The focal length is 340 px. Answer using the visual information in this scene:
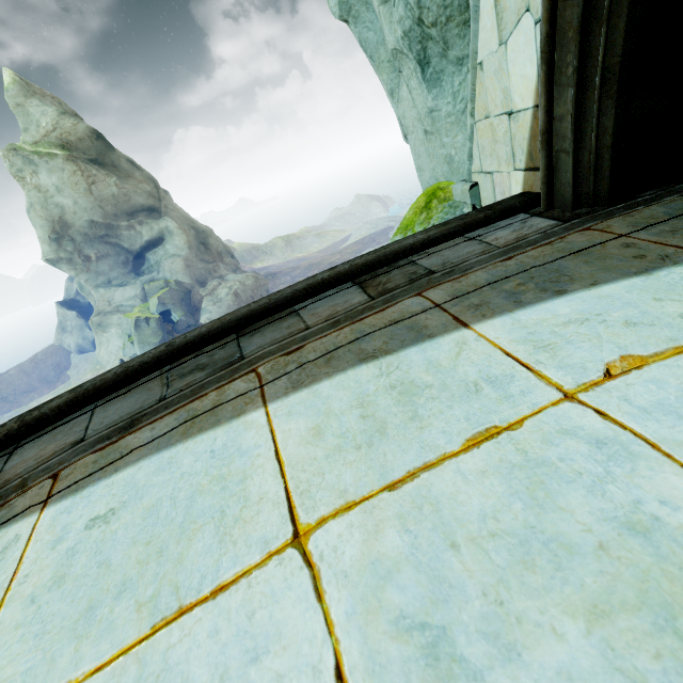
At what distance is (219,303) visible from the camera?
33500 millimetres

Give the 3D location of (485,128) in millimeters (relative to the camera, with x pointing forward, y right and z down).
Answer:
(2949, 1240, -1839)

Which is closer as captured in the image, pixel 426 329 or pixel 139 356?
pixel 426 329

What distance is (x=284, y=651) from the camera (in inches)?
26.6

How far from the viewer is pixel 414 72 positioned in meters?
4.10

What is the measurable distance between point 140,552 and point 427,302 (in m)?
1.54

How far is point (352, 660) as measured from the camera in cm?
63

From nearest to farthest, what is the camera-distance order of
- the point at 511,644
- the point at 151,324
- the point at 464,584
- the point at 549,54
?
the point at 511,644, the point at 464,584, the point at 549,54, the point at 151,324

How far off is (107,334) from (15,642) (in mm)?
39615

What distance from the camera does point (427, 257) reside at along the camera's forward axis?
2.39 metres

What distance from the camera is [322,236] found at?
238ft

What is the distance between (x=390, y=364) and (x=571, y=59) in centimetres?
193

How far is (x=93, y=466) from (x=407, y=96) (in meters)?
5.52

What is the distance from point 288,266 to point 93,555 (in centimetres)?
6224

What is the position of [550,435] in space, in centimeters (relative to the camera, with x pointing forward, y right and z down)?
(88, 54, 24)

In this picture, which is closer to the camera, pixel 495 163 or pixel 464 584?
pixel 464 584

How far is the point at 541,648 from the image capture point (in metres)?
0.56

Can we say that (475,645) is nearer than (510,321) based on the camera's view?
Yes

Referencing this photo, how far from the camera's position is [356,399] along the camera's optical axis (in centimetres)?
129

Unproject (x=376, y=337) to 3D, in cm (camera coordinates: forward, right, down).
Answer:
(165, 17, -2)

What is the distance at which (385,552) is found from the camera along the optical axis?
772mm

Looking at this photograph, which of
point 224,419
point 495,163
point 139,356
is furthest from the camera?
point 495,163

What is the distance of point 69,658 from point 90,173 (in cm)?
4428
